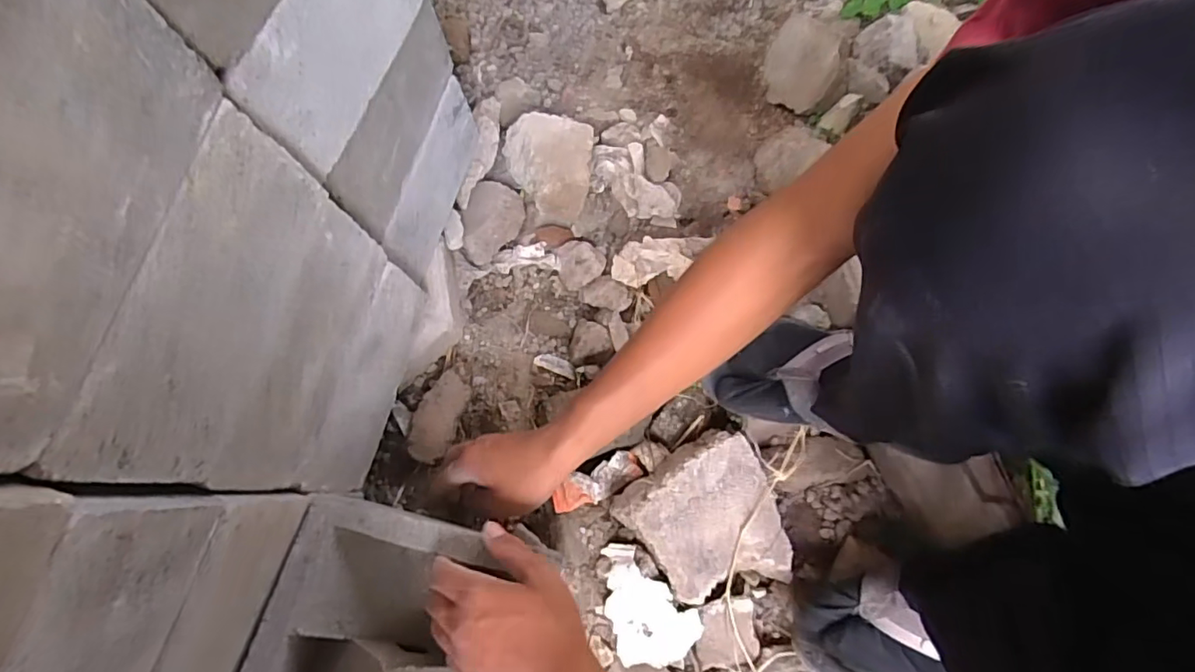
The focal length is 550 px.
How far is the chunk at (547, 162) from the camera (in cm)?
63.1
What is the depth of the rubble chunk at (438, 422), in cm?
56.8
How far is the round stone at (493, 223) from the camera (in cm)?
65.4
